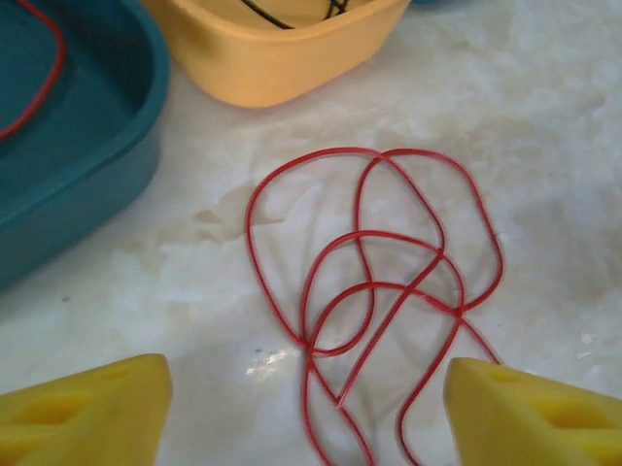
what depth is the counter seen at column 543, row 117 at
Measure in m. 0.275 m
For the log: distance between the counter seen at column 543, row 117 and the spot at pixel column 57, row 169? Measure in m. 0.312 m
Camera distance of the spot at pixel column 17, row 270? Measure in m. 0.145 m
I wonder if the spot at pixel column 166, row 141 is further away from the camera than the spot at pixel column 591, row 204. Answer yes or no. no
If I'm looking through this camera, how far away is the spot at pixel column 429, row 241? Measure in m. 0.218 m
